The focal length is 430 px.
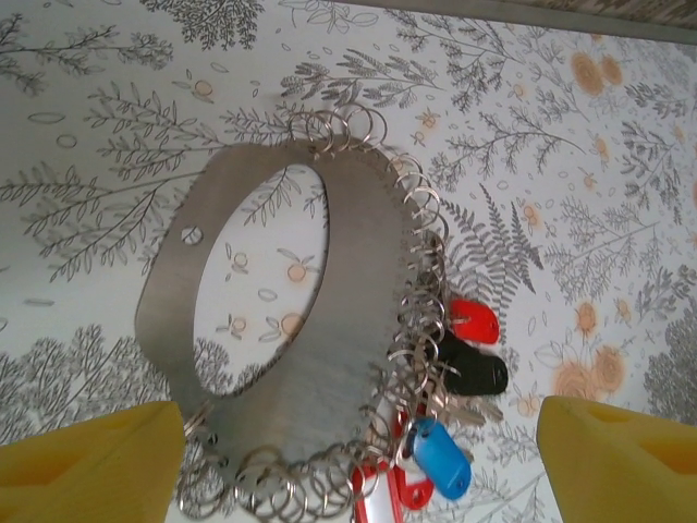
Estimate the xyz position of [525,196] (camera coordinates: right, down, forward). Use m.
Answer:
(0.118, -0.045, 0.288)

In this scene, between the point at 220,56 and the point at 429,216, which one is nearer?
the point at 220,56

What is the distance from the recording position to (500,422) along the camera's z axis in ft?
0.783

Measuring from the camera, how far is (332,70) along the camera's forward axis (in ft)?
0.771

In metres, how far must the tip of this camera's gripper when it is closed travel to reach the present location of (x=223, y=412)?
0.100

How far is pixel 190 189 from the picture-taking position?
0.186 m

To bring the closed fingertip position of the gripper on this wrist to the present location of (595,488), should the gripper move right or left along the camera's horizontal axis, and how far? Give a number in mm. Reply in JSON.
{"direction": "right", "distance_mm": 41}

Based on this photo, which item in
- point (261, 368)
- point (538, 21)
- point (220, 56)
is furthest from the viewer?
point (538, 21)

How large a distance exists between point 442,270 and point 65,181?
0.594ft

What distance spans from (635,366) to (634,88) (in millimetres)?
258

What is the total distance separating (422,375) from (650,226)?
271 mm

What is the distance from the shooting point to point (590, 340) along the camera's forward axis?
0.289 meters

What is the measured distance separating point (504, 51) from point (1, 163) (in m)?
0.312

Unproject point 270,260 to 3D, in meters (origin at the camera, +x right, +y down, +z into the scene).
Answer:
(-0.038, -0.001, 0.196)

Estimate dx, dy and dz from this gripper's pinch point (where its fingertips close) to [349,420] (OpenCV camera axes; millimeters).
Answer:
(-3, 39, 104)

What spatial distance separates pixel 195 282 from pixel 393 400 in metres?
0.110

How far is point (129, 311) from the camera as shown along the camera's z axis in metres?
0.166

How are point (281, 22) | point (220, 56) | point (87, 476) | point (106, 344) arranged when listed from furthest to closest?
1. point (281, 22)
2. point (220, 56)
3. point (106, 344)
4. point (87, 476)

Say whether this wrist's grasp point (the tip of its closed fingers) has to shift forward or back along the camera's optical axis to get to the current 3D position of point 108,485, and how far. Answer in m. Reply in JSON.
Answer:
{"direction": "back", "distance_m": 0.026}

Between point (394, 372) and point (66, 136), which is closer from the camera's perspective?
point (66, 136)

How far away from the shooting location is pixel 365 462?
0.636ft

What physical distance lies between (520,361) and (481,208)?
0.315 feet

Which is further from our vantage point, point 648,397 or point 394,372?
point 648,397

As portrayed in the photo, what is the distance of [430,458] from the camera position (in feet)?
0.664

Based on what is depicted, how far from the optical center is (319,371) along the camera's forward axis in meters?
0.195

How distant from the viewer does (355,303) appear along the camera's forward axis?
0.693 ft

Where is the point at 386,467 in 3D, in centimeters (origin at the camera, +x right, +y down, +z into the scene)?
(1.6, 9.6, 19.7)
